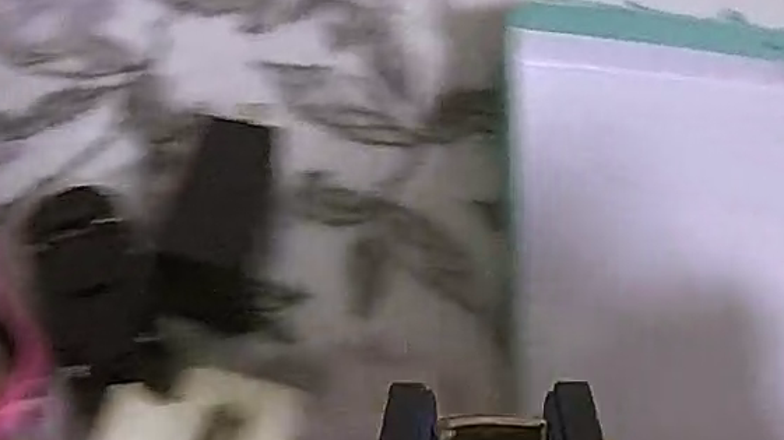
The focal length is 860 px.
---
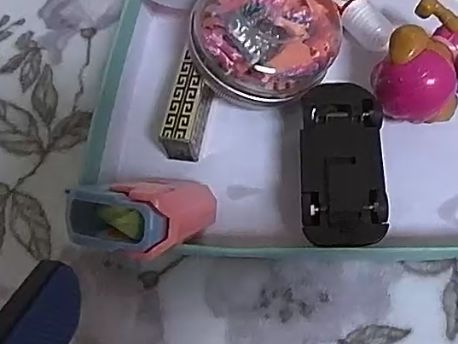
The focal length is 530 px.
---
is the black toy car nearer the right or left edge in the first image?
left

